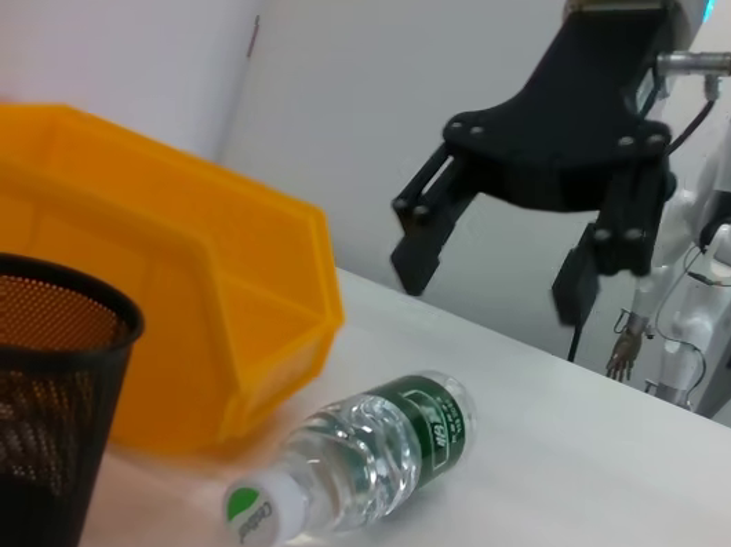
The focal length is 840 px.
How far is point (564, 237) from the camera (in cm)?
81.7
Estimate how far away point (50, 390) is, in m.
0.274
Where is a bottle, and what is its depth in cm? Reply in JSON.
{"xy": [351, 467], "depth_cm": 37.8}
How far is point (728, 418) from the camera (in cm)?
202.2
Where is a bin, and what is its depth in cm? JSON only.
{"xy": [164, 309], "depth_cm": 38.5}
